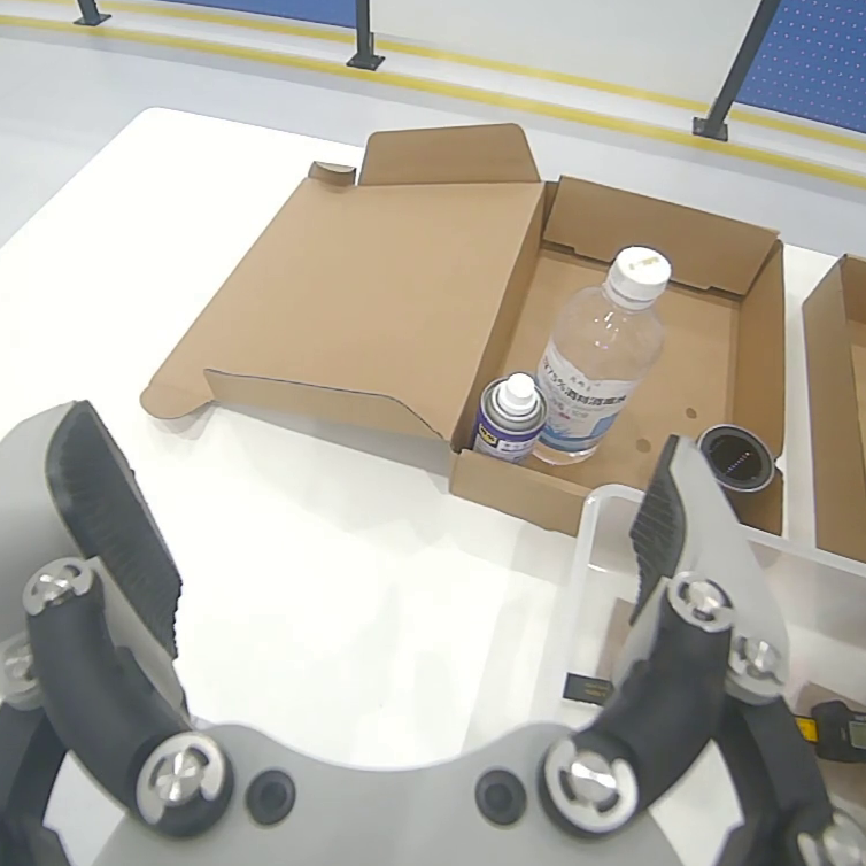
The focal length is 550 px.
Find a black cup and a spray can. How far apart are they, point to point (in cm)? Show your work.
Black cup: at (737, 456), depth ~ 36.5 cm
Spray can: at (510, 424), depth ~ 34.3 cm
Difference across the image ~ 16.1 cm
Depth difference = 36.5 - 34.3 = 2.2 cm
Distance = sqrt(difference across the image**2 + depth difference**2) = sqrt(16.1**2 + 2.2**2) = 16.2 cm
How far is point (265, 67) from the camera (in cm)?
235.6
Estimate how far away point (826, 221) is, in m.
1.821
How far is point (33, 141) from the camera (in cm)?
205.0
